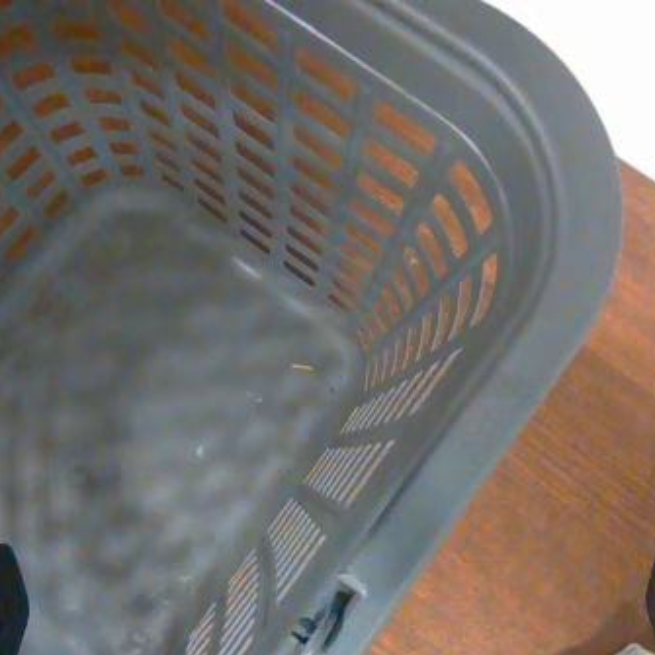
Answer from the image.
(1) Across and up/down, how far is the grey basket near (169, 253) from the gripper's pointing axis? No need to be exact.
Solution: 12cm to the left; 6cm down
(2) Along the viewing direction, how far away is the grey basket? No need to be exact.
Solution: 44cm
